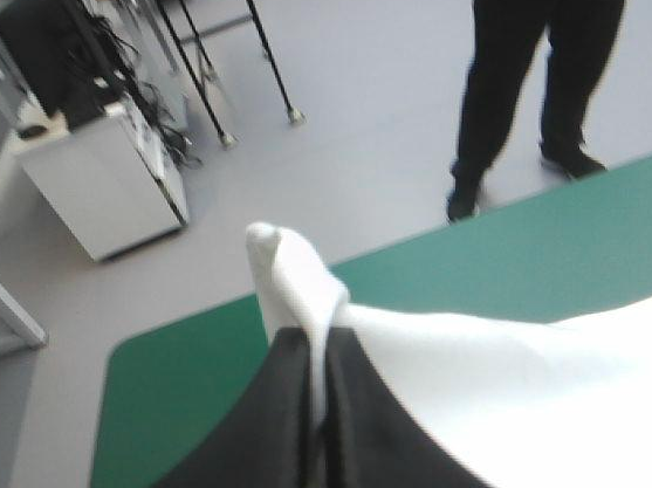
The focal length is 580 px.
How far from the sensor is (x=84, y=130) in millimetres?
2176

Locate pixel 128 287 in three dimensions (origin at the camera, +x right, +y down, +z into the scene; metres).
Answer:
(-0.822, 0.179, 2.411)

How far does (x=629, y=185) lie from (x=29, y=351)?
2235 mm

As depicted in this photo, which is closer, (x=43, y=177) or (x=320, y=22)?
(x=43, y=177)

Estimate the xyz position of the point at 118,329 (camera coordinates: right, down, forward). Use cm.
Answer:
(-79.6, 32.8, 223.8)

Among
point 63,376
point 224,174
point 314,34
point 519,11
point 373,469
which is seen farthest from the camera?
point 314,34

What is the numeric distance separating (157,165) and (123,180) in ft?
0.59

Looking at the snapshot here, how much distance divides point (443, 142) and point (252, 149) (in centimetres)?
100.2

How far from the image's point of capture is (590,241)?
2.444 feet

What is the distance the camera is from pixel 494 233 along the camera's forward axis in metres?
0.80

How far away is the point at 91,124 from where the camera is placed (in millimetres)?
2171

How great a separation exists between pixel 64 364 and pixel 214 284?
0.62m

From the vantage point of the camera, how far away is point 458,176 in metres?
2.01

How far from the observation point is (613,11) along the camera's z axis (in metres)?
1.57

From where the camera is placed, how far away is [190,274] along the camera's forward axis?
2352mm

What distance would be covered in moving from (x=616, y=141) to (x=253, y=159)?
1601 millimetres

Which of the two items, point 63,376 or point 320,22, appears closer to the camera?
point 63,376

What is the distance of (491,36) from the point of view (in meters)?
1.58

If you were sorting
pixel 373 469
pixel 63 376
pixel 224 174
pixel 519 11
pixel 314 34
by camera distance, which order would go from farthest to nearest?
pixel 314 34 > pixel 224 174 > pixel 63 376 > pixel 519 11 > pixel 373 469

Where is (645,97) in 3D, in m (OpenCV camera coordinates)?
(1.252, -0.577, 2.293)

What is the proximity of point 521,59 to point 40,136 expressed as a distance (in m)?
1.74

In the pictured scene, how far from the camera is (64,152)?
2202 mm

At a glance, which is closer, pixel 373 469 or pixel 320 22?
pixel 373 469
